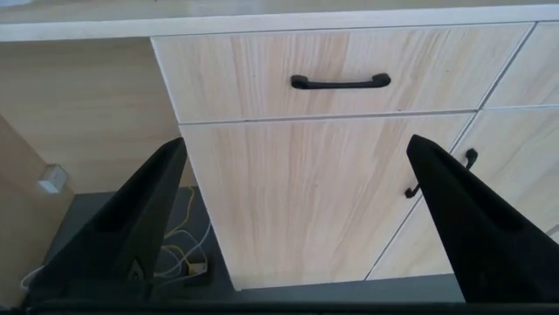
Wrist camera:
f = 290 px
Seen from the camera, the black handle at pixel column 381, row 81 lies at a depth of 383 millimetres.
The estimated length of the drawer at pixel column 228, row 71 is 464 millimetres.
